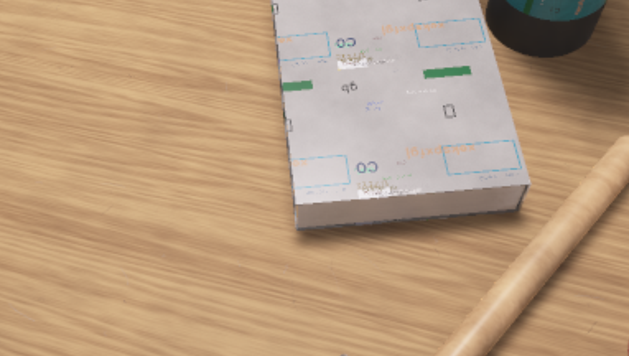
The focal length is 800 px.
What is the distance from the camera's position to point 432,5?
26.21 inches

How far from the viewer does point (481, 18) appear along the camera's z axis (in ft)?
2.157

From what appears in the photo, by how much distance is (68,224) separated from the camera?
1.925 ft

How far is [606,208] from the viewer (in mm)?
601

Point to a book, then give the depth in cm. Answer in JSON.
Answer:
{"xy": [391, 93], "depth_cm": 61.5}

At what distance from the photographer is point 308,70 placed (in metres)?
0.627

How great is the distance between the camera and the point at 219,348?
53.3 centimetres

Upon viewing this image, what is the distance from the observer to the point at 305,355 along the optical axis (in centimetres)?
53.2

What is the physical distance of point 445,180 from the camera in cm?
57.1
